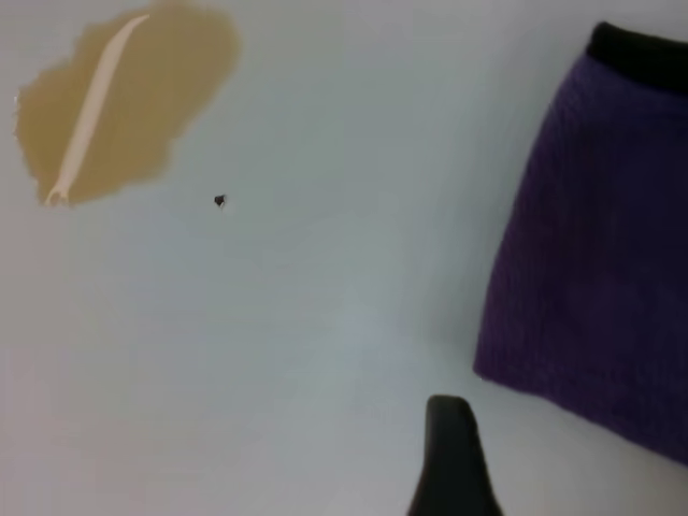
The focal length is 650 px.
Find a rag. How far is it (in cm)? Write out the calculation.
Location: (591, 247)
Endpoints: (581, 57), (581, 415)
Size in pixels = 415 - 57 = 358 px
Physical size ~ 11.0 cm
Distance = focal length * physical size / size in pixels = 650 * 11.0 / 358 = 20.0 cm
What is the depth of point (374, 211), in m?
0.224
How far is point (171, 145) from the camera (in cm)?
23.6
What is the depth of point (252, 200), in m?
0.231
